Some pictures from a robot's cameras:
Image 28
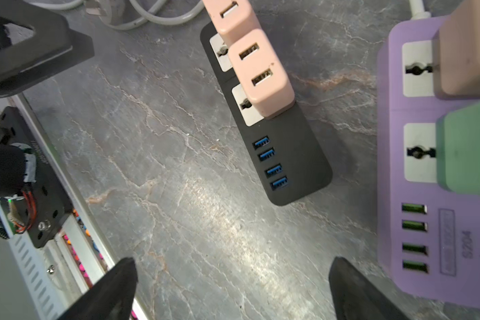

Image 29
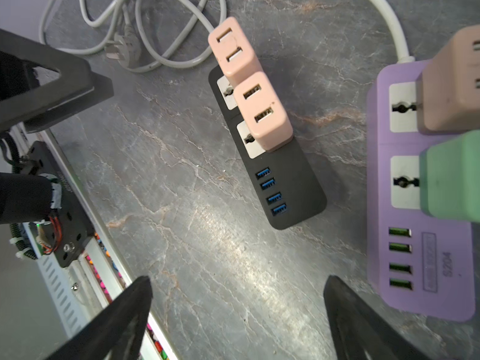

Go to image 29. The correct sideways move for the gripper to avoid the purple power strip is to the left.
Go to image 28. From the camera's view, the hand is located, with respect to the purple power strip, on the left.
